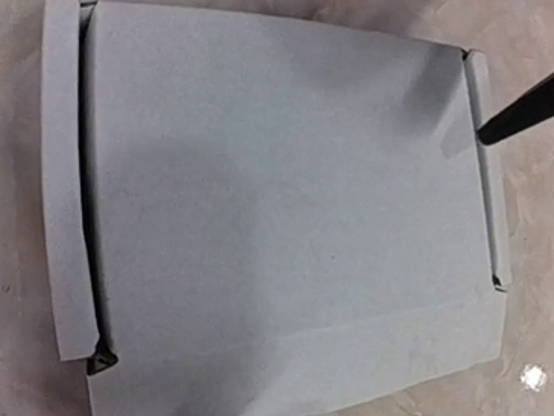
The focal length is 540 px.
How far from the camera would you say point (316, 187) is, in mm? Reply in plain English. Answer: In this image, the depth of point (316, 187) is roughly 131 mm.
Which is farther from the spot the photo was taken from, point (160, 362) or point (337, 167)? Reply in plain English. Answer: Checking point (160, 362) against point (337, 167), the farther from the camera turns out to be point (337, 167).
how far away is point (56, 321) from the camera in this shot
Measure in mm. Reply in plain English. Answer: From the viewpoint of this photo, point (56, 321) is 100 mm away.
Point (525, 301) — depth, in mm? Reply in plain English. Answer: Point (525, 301) appears at a camera distance of 201 mm.
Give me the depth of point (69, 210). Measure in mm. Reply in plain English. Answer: The range from the camera to point (69, 210) is 105 mm.
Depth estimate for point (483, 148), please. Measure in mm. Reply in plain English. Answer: Looking through the camera, point (483, 148) is about 161 mm away.
